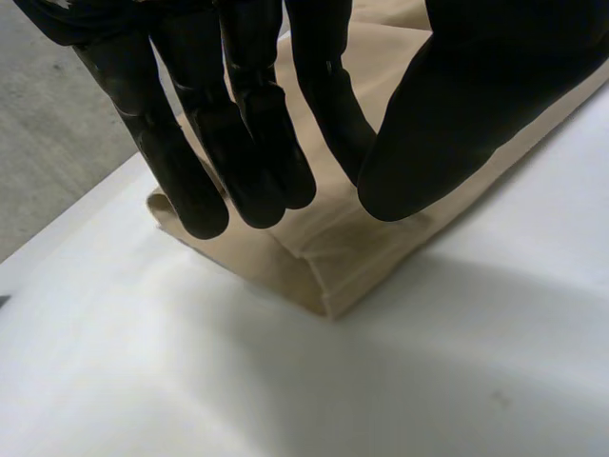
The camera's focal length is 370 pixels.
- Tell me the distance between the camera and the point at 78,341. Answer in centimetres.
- 21.0 centimeters
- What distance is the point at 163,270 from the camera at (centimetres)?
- 22.3 centimeters
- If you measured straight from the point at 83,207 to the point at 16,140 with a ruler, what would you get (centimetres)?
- 13.4 centimeters
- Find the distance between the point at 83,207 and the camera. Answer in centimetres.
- 48.3 centimeters
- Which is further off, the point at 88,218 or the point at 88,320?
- the point at 88,218
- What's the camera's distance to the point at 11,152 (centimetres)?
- 49.4 centimeters
